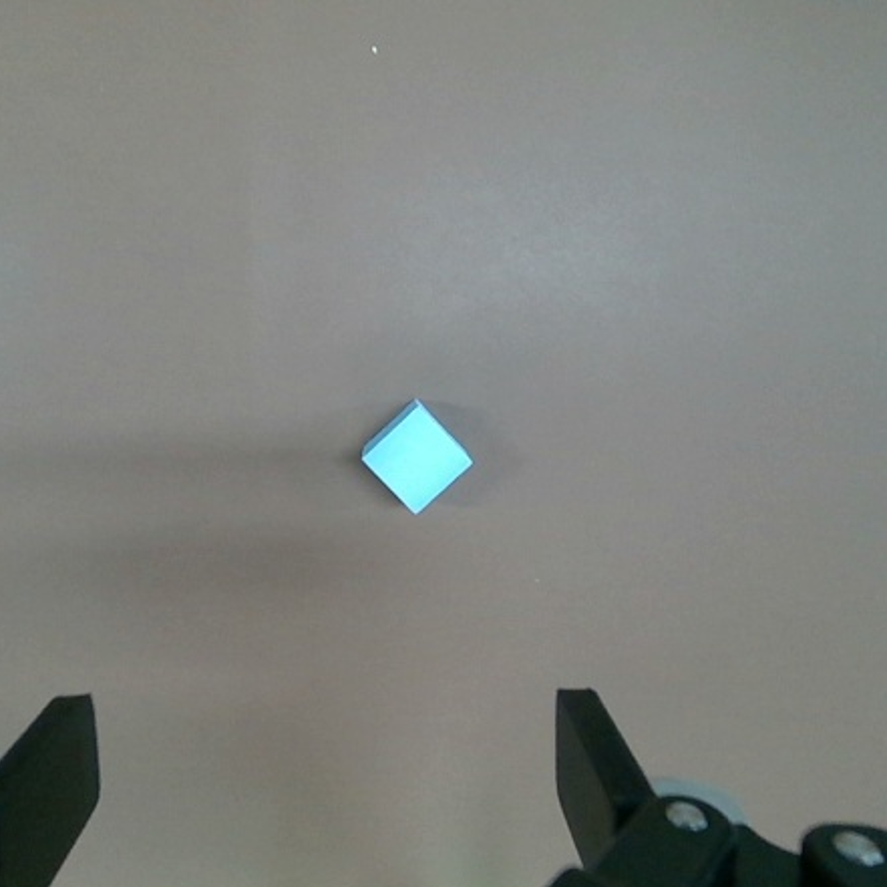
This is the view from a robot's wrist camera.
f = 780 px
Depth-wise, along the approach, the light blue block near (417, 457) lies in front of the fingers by 42.8 centimeters.
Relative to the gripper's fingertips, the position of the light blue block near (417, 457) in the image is higher.
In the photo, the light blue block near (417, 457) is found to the right of the gripper.
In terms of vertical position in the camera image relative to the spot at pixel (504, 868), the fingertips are further up.
